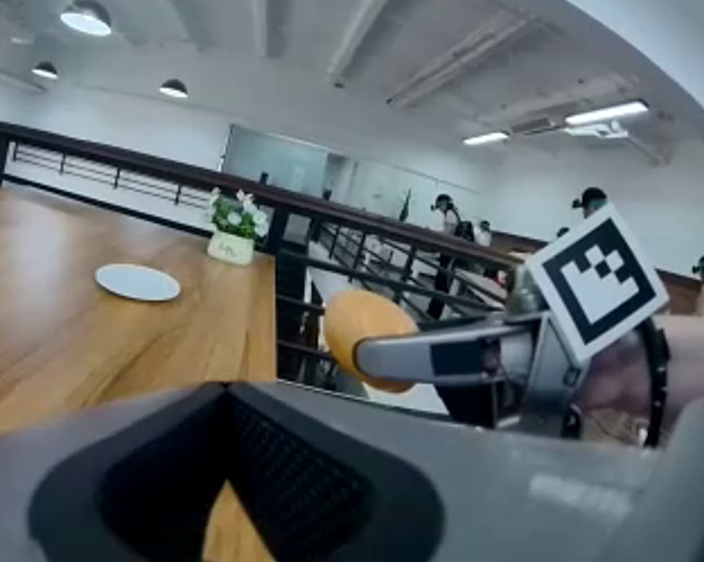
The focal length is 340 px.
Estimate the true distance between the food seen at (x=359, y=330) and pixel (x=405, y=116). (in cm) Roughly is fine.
584 cm
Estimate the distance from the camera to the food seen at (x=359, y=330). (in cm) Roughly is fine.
26 cm
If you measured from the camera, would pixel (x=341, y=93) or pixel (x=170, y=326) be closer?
pixel (x=170, y=326)
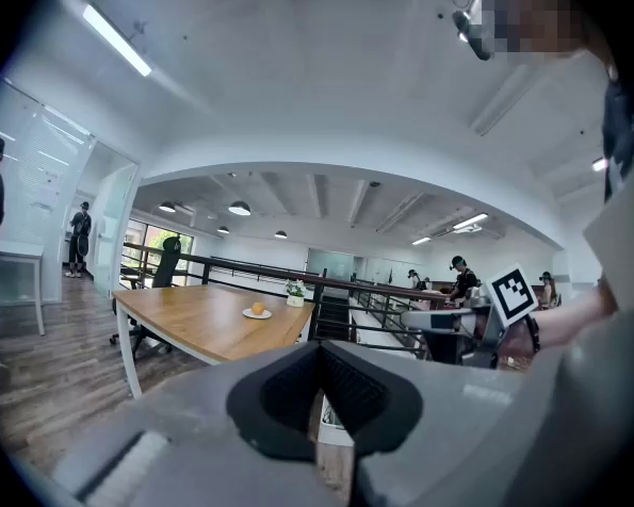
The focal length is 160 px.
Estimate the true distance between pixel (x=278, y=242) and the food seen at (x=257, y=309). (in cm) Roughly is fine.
451 cm
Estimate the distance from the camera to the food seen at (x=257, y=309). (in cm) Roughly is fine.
77 cm
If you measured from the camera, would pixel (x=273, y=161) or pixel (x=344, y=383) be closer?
pixel (x=344, y=383)
